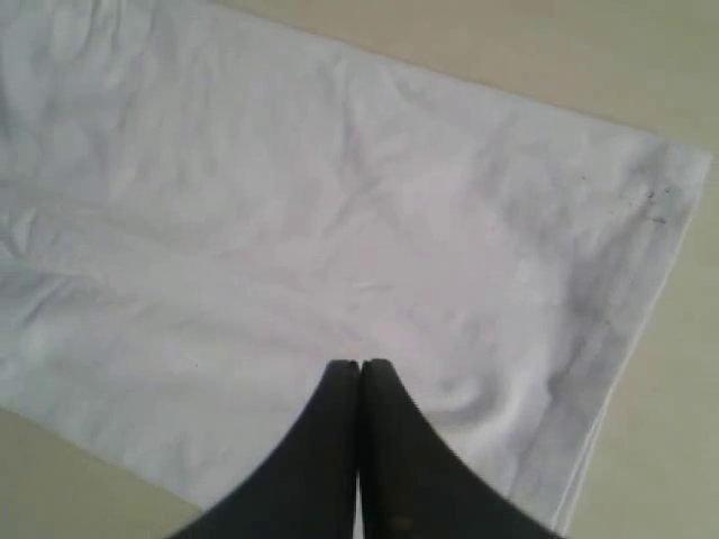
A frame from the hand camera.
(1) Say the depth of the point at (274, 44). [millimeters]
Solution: 305
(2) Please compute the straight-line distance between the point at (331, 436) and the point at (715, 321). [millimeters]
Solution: 254
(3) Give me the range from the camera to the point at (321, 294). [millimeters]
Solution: 287
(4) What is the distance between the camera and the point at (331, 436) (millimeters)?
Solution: 85
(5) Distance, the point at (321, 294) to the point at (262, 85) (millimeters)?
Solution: 119
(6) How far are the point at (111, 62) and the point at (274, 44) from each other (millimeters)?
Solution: 92
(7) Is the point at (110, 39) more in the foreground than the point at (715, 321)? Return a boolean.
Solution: False
